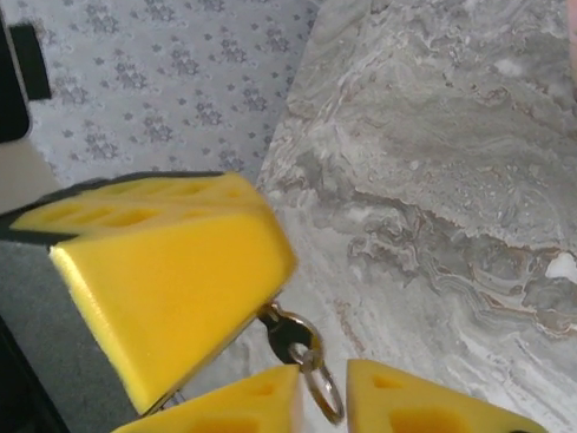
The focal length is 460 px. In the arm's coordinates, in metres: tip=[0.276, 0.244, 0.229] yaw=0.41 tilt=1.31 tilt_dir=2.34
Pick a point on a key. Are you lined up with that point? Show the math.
Key: at (282, 334)
Going straight down, the gripper lands at: (324, 383)
Error right in the picture ~ -0.003 m
Error up in the picture ~ 0.010 m
Picture right, in the arm's axes = (cos(yaw), sin(yaw)) = (cos(0.41), sin(0.41)) = (0.917, 0.399)
Picture up, in the arm's axes = (-sin(yaw), cos(yaw)) = (-0.399, 0.917)
Move = error right * picture right + error up * picture up = -0.003 * (0.917, 0.399) + 0.010 * (-0.399, 0.917) = (-0.007, 0.008) m
Goal = tip + move = (0.276, 0.244) + (-0.007, 0.008) = (0.269, 0.252) m
Distance to move = sqrt((-0.007)**2 + 0.008**2) = 0.011 m
Lined up (within 0.02 m)? 0.011 < 0.02, so yes
